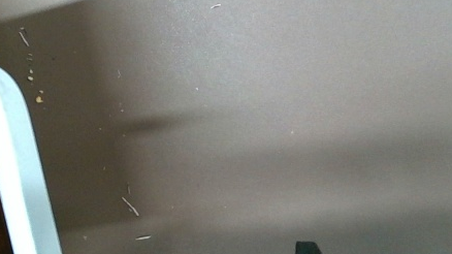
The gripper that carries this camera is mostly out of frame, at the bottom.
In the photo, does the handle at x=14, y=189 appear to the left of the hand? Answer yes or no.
Yes.
